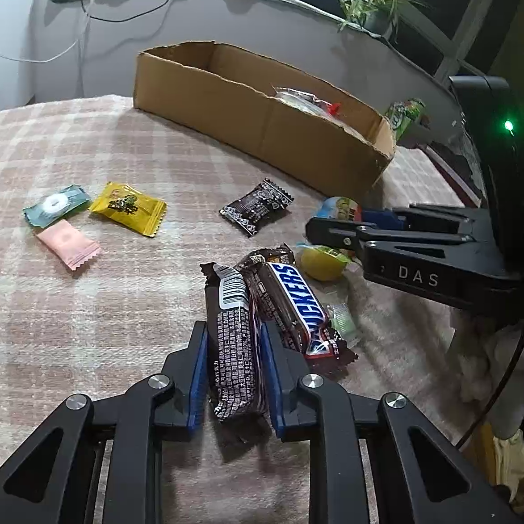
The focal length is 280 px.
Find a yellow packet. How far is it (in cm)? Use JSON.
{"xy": [120, 202], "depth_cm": 15.5}
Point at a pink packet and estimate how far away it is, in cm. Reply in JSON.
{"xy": [65, 241], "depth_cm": 13.5}
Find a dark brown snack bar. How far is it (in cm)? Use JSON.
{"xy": [266, 200], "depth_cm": 19.0}
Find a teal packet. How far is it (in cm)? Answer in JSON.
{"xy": [58, 204], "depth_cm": 14.7}
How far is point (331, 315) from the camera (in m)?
0.14
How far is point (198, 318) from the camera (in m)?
0.14
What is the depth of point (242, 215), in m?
0.18
